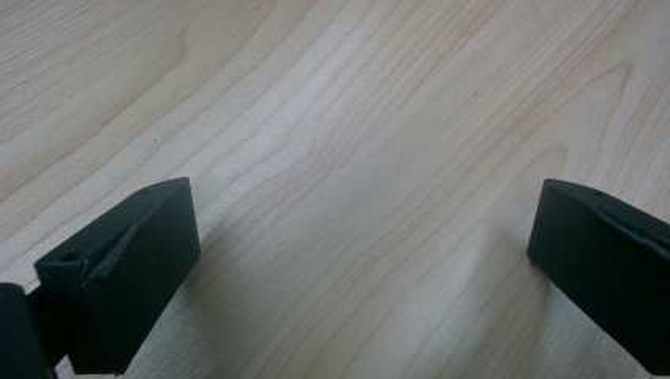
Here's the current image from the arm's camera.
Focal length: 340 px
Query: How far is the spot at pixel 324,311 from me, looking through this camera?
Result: 12 centimeters
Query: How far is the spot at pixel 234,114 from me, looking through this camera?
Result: 15 centimeters
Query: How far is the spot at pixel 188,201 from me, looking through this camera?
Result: 9 centimeters
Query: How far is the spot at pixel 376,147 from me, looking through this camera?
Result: 14 centimeters
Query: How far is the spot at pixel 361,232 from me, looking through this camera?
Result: 13 centimeters
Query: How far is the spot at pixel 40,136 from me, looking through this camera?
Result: 14 centimeters
